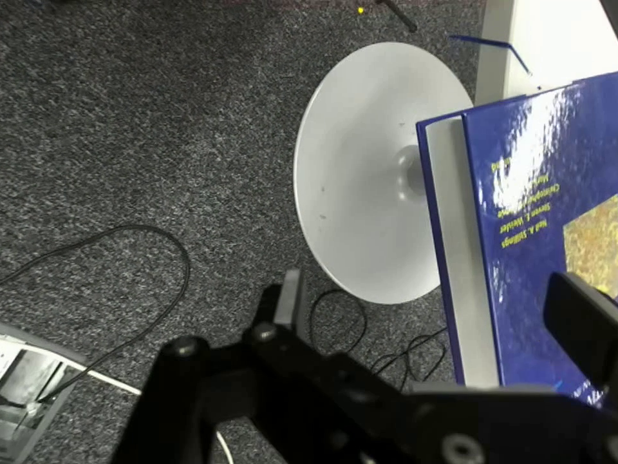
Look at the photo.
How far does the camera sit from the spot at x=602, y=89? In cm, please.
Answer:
28.4
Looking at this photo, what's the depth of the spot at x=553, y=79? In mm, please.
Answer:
314
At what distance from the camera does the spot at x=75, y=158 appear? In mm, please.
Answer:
787
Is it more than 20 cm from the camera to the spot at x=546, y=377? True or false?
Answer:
True.
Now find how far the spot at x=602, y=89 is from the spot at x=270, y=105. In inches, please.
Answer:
28.7
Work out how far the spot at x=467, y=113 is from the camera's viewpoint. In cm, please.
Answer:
21.8
